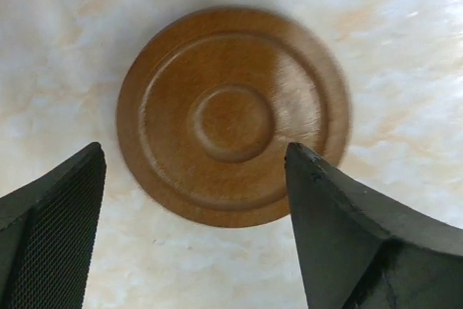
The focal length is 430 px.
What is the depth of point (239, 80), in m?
0.197
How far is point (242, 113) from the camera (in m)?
0.203
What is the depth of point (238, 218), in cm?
21.8
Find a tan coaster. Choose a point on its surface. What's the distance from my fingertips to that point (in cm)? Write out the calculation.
Where the fingertips would meet: at (194, 155), depth ≈ 14.9 cm
Tan coaster: at (232, 91), depth ≈ 19.9 cm
Forward = object depth - fingertip depth = 19.9 - 14.9 = 5.0 cm
Right of the fingertips ≈ 1.8 cm
Down from the fingertips ≈ -2.3 cm
Straight-line distance = √(forward² + right² + down²) = √(5.0² + 1.8² + (-2.3)²) = 5.8 cm
